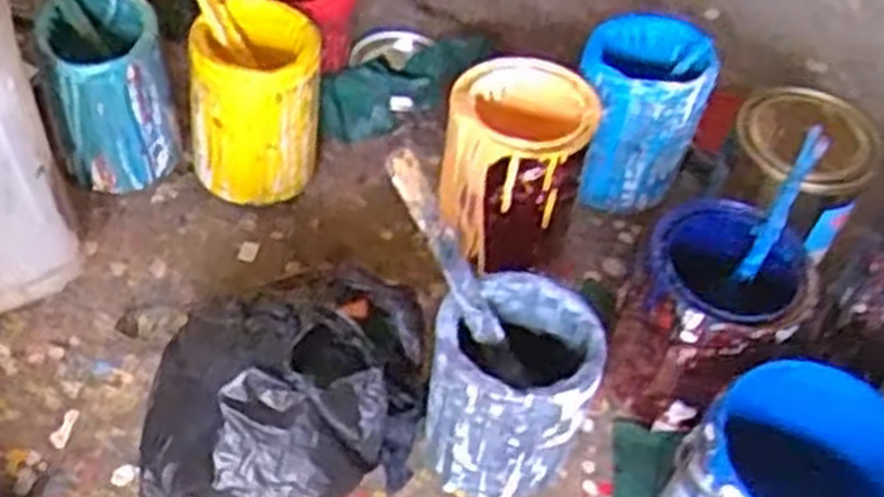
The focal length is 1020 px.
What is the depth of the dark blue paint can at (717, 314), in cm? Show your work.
Opposite edges: (610, 403), (794, 232)
True size ~ 17.7 cm
Size in pixels = sqrt((794 - 610)**2 + (403 - 232)**2) = 251 px
Depth = focal length * true size / size in pixels = 1020 * 17.7 / 251 = 71.9 cm
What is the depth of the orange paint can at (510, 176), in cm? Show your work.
Opposite edges: (519, 55), (519, 269)
True size ~ 16.8 cm
Size in pixels = 269 - 55 = 214 px
Depth = focal length * true size / size in pixels = 1020 * 16.8 / 214 = 80.1 cm
